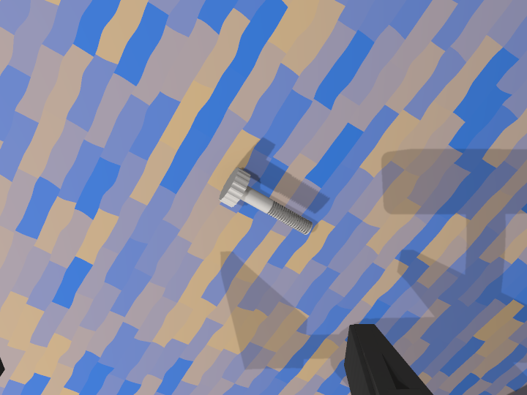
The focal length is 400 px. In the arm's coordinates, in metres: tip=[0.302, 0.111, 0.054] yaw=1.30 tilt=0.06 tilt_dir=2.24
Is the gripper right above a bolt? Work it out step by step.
Bolt: at (253, 197)
Where the gripper would land: (209, 167)
Gap right in the image ≈ 0.022 m
Gap up in the image ≈ -0.012 m
Image right, in the arm's axes = (cos(yaw), sin(yaw)) = (cos(1.30), sin(1.30)) = (0.267, 0.964)
Image up, in the arm's axes = (-sin(yaw), cos(yaw)) = (-0.964, 0.267)
Move = gap right × image right + gap up × image up = 0.022 × (0.267, 0.964) + (-0.012) × (-0.964, 0.267) = (0.017, 0.018) m
New position = tip + move = (0.302, 0.111) + (0.017, 0.018) = (0.319, 0.129) m
Length of the move = √(0.017² + 0.018²) = 0.025 m
Lined up (within 0.02 m)? 0.025 ≥ 0.02, so no
